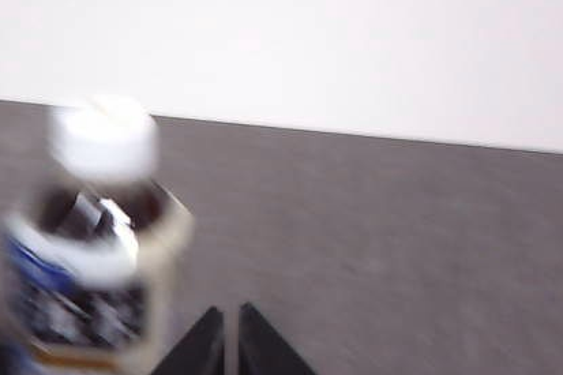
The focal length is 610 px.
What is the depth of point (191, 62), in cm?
72.3
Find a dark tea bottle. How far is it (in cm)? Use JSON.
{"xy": [92, 265], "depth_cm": 19.3}
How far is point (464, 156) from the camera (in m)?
0.71
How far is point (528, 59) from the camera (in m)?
0.68
